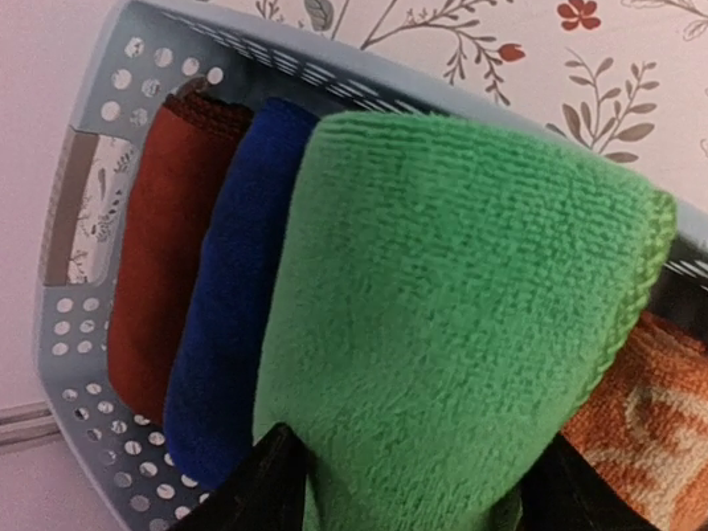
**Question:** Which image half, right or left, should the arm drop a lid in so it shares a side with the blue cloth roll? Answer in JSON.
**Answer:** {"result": "left"}

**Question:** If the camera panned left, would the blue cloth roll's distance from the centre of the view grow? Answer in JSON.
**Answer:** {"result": "no"}

